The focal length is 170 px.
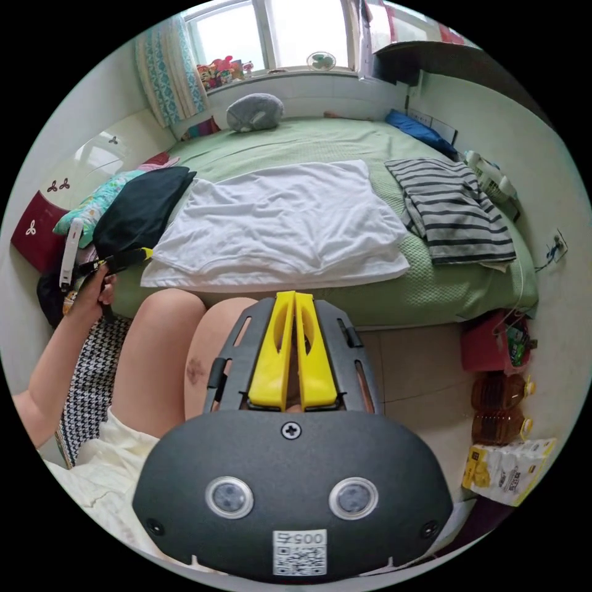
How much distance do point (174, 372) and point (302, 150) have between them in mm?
758

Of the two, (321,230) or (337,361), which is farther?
(321,230)

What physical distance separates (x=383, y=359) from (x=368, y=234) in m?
0.569

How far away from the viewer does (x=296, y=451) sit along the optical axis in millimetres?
40

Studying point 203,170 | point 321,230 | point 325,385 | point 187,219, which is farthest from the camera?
point 203,170

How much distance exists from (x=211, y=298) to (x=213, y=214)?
0.719 feet

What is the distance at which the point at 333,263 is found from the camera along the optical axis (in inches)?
10.54

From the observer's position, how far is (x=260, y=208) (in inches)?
13.86

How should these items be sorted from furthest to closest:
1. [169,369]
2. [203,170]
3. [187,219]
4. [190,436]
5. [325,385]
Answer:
[203,170], [187,219], [169,369], [325,385], [190,436]

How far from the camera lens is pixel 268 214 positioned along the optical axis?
34.0 cm

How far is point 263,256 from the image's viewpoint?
0.968ft

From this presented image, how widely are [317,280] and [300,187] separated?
0.262 meters

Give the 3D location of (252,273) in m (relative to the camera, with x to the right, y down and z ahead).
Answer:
(-0.082, -0.044, 0.301)

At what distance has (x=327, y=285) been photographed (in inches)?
11.12

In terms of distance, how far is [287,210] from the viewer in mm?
337

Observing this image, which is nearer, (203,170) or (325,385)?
(325,385)

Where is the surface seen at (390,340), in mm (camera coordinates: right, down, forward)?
(396, 180, 670)

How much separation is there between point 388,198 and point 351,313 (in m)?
0.296

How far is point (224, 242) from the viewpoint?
32.2 centimetres

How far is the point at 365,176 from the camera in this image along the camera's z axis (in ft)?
1.074

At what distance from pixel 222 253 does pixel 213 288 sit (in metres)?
0.071

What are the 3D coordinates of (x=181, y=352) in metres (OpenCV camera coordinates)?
(-0.176, 0.082, 0.218)

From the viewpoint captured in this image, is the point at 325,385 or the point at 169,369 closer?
the point at 325,385
